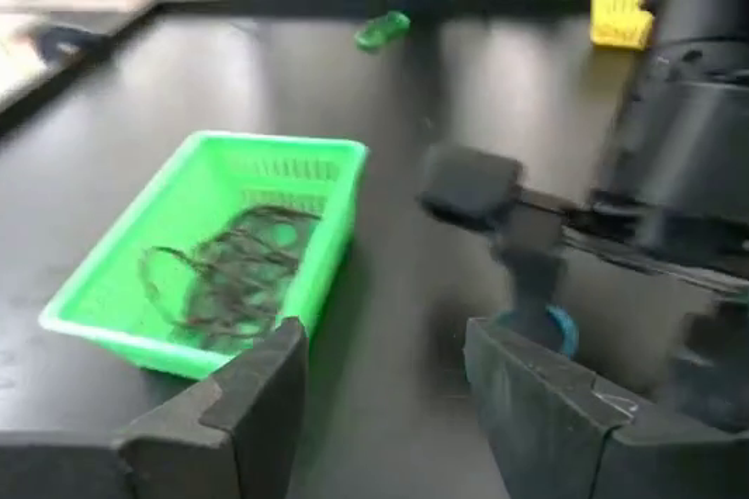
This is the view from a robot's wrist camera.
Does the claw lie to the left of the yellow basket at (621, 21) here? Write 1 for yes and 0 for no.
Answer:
1
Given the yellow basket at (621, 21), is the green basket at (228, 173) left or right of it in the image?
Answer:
left
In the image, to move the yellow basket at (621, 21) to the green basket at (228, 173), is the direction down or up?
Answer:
down
